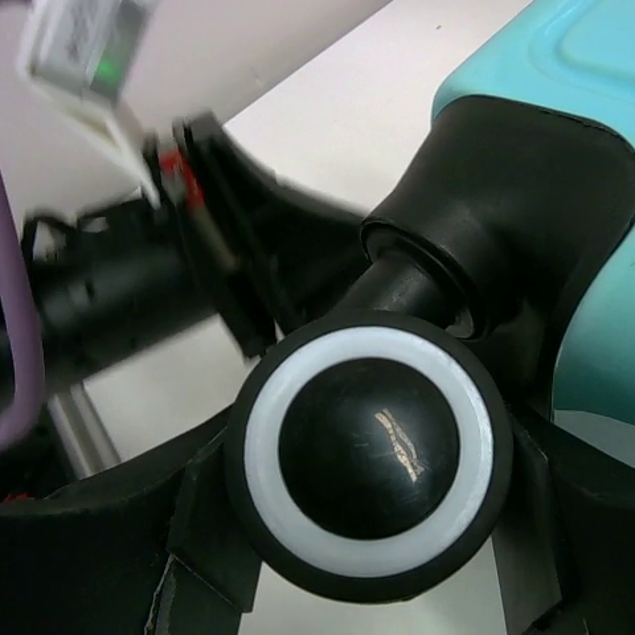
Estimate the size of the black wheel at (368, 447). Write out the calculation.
Physical size ≈ 5.0 cm
Opposite edges: (368, 312), (368, 602)
Size in pixels = 602 - 312 = 290 px
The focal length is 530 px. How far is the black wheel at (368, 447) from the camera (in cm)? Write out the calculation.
Distance from the camera = focal length · physical size / size in pixels = 530 · 5.0 / 290 = 9.1 cm
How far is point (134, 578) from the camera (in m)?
0.064
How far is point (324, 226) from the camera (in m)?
0.223
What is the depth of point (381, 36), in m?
0.610
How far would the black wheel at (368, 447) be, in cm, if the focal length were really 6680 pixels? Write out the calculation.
Distance from the camera = focal length · physical size / size in pixels = 6680 · 5.0 / 290 = 115.2 cm
